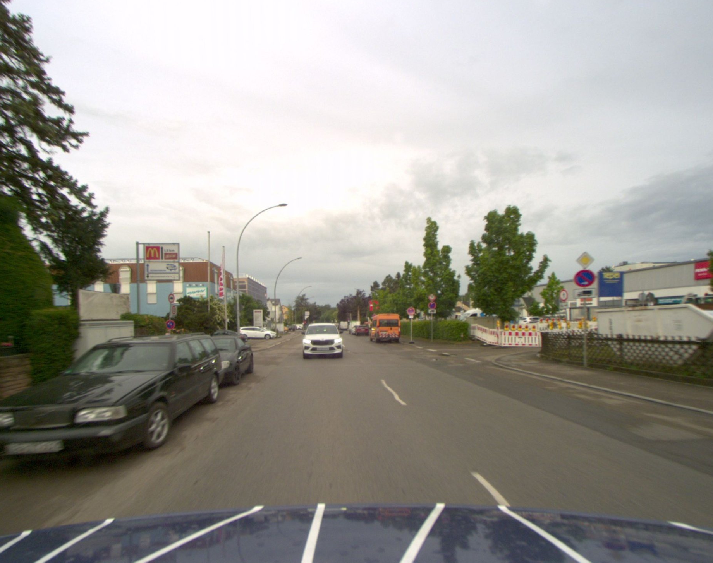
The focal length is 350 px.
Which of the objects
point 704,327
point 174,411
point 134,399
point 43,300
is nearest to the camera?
point 134,399

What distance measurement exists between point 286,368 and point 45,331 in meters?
7.76

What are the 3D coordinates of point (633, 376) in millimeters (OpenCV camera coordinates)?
(7772, 2747, 10568)

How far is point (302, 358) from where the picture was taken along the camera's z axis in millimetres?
16667

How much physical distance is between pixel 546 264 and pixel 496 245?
10.6 feet

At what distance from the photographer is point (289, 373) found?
11.7 metres

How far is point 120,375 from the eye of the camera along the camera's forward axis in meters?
5.57

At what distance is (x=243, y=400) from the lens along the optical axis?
743 cm

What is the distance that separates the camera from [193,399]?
549 cm

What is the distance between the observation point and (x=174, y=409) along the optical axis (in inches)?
186

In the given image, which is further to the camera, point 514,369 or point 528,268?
point 528,268

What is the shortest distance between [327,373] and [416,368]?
3.49 meters

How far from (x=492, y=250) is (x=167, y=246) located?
2034cm

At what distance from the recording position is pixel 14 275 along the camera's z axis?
256 inches

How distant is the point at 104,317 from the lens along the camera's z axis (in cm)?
1009

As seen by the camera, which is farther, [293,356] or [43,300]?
[293,356]

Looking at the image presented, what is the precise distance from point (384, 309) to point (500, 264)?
98.9 feet

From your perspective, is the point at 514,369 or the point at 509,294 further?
the point at 509,294

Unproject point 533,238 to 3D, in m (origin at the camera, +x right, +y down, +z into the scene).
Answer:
(10.98, -2.50, 24.04)

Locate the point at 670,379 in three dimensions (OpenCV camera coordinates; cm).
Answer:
(786, 255, 950)

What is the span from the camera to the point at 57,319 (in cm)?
684

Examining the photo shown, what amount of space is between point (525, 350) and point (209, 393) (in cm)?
1783

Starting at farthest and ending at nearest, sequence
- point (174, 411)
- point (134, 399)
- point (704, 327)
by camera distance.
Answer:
point (704, 327)
point (174, 411)
point (134, 399)
